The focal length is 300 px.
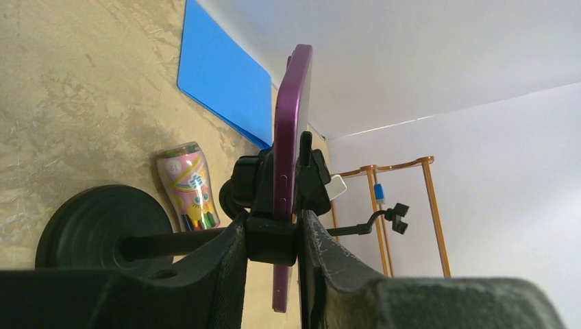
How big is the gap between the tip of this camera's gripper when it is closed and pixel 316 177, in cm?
33.0

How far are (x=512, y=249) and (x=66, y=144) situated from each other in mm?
1006

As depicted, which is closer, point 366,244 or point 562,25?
point 562,25

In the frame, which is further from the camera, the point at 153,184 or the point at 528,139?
the point at 528,139

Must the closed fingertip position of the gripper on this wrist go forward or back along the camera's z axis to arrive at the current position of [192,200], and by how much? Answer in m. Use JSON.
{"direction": "forward", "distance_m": 0.150}

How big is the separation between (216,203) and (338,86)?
1.571 feet

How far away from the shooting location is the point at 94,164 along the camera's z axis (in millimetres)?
246

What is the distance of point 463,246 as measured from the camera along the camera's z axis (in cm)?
85.6

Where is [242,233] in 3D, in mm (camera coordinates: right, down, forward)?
(-21, 26, 115)

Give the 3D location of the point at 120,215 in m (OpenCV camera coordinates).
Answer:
(-0.144, 0.040, 0.242)

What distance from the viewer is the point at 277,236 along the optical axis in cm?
12.5

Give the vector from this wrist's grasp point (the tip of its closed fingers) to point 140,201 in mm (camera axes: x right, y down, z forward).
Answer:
(-132, 6, 116)

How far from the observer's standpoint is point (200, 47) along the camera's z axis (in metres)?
0.42

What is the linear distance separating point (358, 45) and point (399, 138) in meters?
0.49

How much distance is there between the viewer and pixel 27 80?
212 millimetres

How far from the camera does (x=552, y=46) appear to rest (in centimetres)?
66.0

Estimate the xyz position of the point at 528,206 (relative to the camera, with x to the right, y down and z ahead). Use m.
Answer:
(0.655, 0.110, 0.816)

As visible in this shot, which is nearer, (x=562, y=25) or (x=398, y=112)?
(x=562, y=25)

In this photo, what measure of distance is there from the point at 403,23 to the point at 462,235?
0.64 metres

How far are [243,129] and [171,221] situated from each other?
21.6 cm

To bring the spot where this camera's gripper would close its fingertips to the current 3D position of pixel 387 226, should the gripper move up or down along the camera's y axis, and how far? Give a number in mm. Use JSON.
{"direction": "down", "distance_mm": 167}

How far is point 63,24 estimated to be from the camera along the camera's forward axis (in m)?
0.24

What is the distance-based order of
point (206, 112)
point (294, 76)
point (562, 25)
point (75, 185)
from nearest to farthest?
point (294, 76)
point (75, 185)
point (206, 112)
point (562, 25)

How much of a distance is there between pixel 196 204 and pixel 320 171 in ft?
0.74

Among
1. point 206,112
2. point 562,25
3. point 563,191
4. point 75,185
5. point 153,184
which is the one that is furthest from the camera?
point 563,191

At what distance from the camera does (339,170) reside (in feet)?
3.48

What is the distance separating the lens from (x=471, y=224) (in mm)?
861
